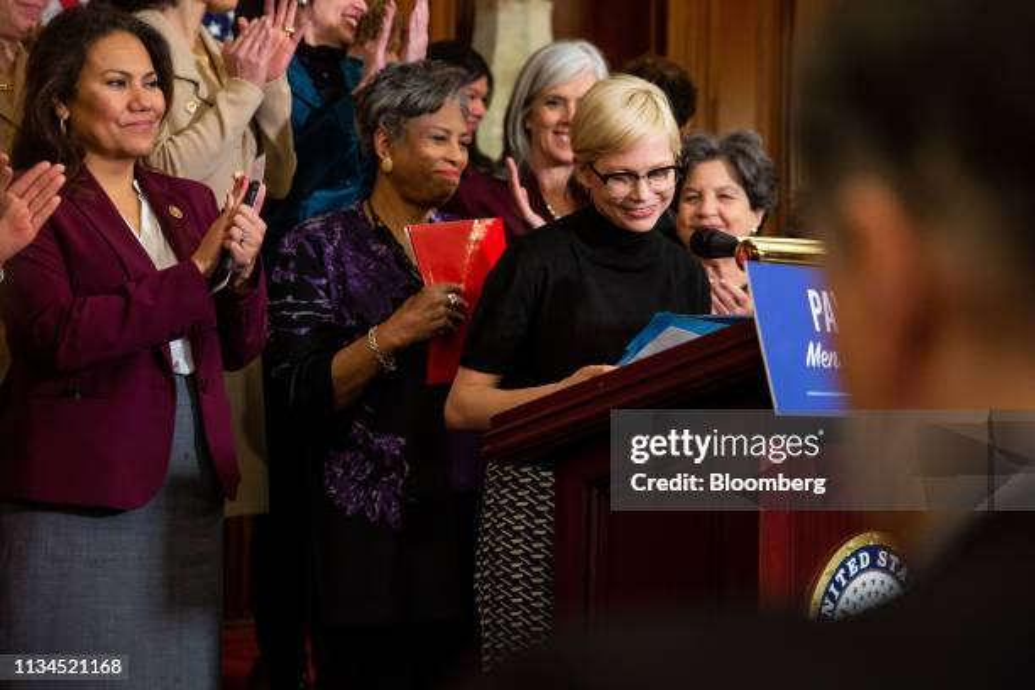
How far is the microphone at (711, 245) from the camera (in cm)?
234.4
